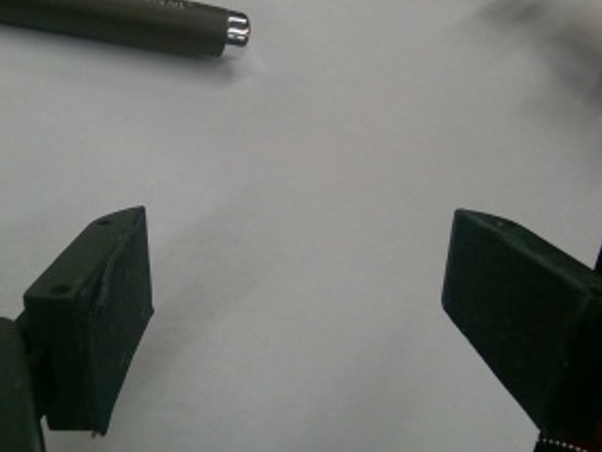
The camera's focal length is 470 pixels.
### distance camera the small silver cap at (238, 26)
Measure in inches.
~7.3 inches

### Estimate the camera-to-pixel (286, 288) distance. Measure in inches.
~6.4 inches

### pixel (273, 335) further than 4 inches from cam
yes

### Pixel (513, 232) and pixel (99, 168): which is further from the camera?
pixel (99, 168)

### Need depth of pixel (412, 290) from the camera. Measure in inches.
~7.5 inches

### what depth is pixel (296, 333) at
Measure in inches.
~6.2 inches

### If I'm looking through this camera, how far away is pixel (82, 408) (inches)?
~2.7 inches

